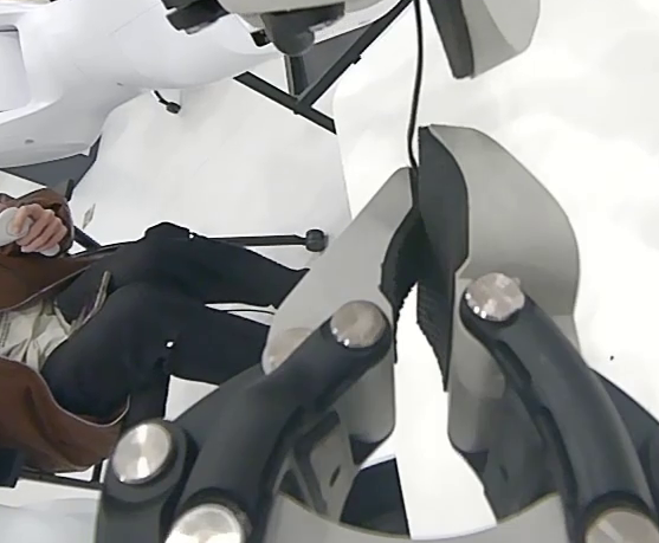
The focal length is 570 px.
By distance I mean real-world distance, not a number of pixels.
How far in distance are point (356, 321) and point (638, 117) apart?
11.22 inches

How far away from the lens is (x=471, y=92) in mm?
410

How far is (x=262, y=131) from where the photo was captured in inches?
71.07

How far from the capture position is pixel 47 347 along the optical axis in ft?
3.805

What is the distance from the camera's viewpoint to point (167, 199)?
216.7 cm

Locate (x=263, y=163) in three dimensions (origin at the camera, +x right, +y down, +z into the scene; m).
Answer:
(-0.205, -0.299, 1.736)

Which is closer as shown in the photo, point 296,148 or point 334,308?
point 334,308

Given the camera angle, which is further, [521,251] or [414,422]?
[414,422]

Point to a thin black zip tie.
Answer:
[419, 70]

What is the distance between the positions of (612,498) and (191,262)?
3.374 feet

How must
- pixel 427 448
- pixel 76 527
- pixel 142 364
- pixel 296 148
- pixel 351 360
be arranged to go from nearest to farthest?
pixel 351 360, pixel 427 448, pixel 76 527, pixel 142 364, pixel 296 148

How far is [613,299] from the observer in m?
0.291

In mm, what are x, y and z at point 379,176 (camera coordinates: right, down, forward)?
(37, -71, 473)

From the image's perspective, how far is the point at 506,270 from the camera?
85 millimetres

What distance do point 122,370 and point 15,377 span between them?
0.622 ft

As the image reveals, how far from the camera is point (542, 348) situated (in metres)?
0.076

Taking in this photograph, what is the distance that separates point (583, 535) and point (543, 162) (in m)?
0.312

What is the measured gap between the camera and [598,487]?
6.4 cm
